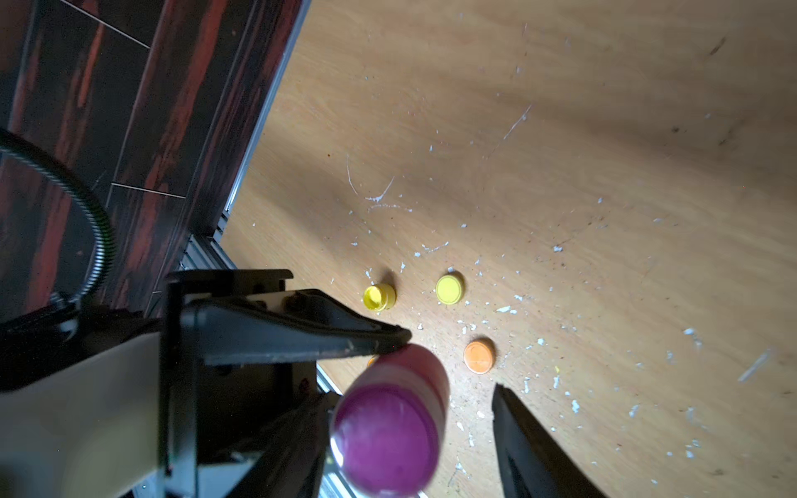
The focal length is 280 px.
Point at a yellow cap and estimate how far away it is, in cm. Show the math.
Position in the image: (449, 289)
Opposite edges: (449, 274), (449, 304)
Size in the image = 304 - 274 = 30 px
Real size ≈ 3.3 cm
Depth = focal length * real size / size in the image = 280 * 3.3 / 30 = 30.8 cm
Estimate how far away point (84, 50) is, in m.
0.407
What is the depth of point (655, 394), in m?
0.242
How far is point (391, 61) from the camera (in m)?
0.403
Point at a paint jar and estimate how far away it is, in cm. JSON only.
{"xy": [389, 434], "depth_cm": 7.6}
